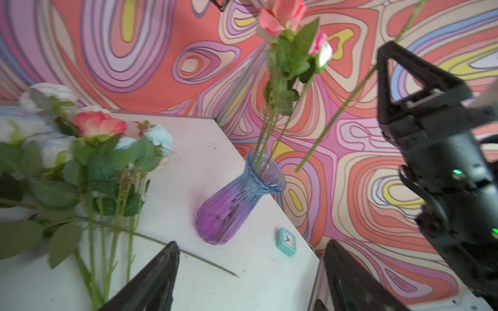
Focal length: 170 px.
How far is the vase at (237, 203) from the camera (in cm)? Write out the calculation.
True span: about 23.1 cm
Edge pixels: (204, 240), (274, 162)
Apparent span = sqrt((274 - 204)^2 + (240 - 162)^2) = 105 px
Distance = focal length * true span / apparent span = 170 * 23.1 / 105 = 37.4 cm
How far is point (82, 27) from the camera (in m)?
0.359
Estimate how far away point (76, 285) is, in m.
0.244
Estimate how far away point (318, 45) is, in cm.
33.2
